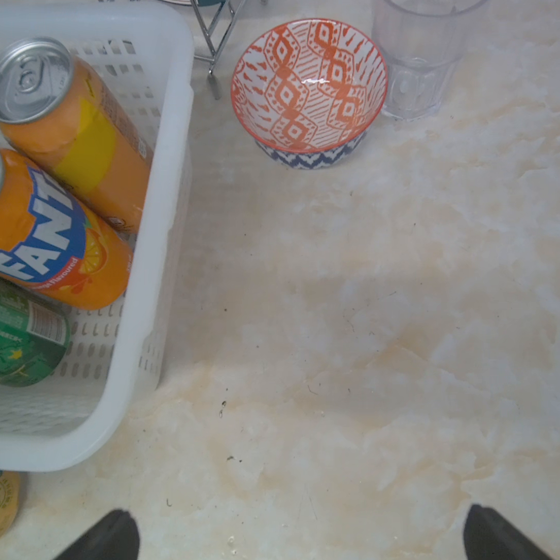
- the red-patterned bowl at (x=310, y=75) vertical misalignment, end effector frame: 12 centimetres up
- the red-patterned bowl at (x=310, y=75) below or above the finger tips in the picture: above
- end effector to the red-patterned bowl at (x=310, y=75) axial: 29 centimetres
